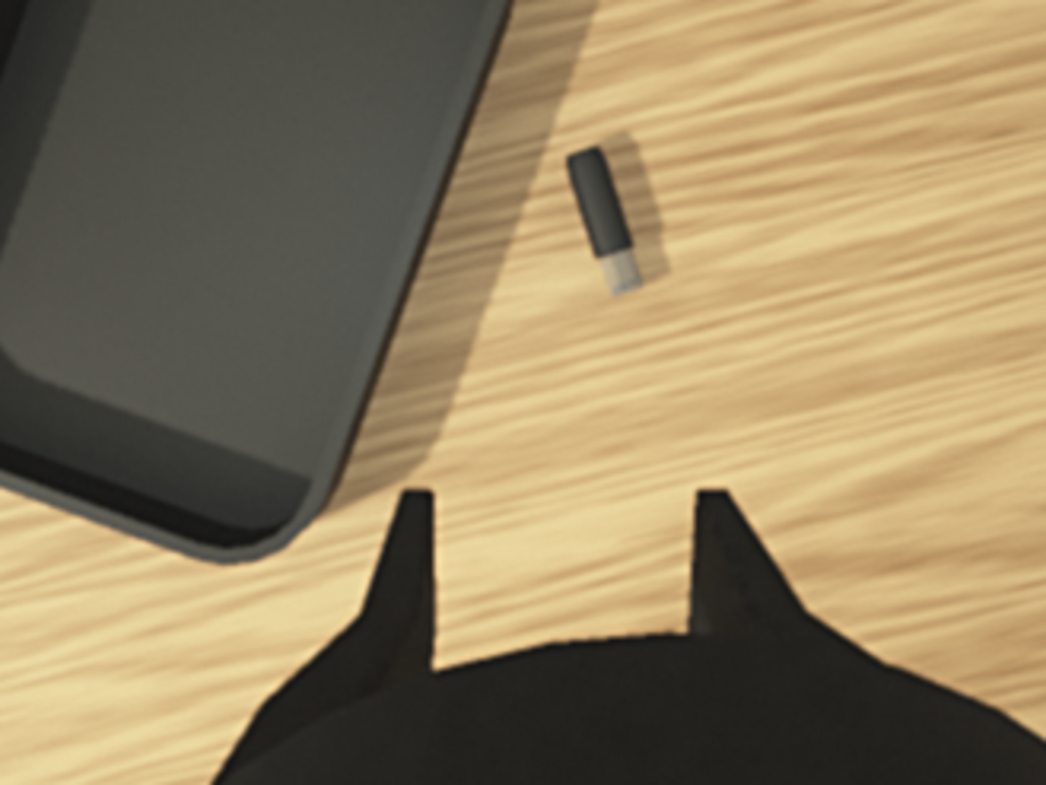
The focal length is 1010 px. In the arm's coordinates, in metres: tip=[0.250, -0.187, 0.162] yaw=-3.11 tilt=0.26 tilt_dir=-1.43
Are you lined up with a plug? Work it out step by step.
Plug: at (602, 217)
Where the gripper would land: (536, 401)
Offset right in the picture: about 0.023 m
Offset up in the picture: about 0.066 m
Picture right, in the arm's axes = (cos(yaw), sin(yaw)) = (cos(-3.11), sin(-3.11)) = (-1.000, -0.032)
Picture up, in the arm's axes = (-sin(yaw), cos(yaw)) = (0.032, -1.000)
Move = offset right * picture right + offset up * picture up = 0.023 * (-1.000, -0.032) + 0.066 * (0.032, -1.000) = (-0.021, -0.067) m
Goal = tip + move = (0.250, -0.187) + (-0.021, -0.067) = (0.229, -0.254) m
Distance to move = sqrt((-0.021)^2 + (-0.067)^2) = 0.070 m
Lined up (within 0.02 m)? 0.070 >= 0.02, so no
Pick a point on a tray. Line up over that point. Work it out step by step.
Tray: at (179, 157)
Where the gripper would land: (536, 401)
Offset right in the picture: about -0.131 m
Offset up in the picture: about 0.090 m
Picture right, in the arm's axes = (cos(yaw), sin(yaw)) = (cos(-3.11), sin(-3.11)) = (-1.000, -0.032)
Picture up, in the arm's axes = (-sin(yaw), cos(yaw)) = (0.032, -1.000)
Move = offset right * picture right + offset up * picture up = -0.131 * (-1.000, -0.032) + 0.090 * (0.032, -1.000) = (0.134, -0.086) m
Goal = tip + move = (0.250, -0.187) + (0.134, -0.086) = (0.384, -0.273) m
Distance to move = sqrt(0.134^2 + (-0.086)^2) = 0.159 m
Lined up before the move (within 0.02 m)? 0.159 >= 0.02, so no
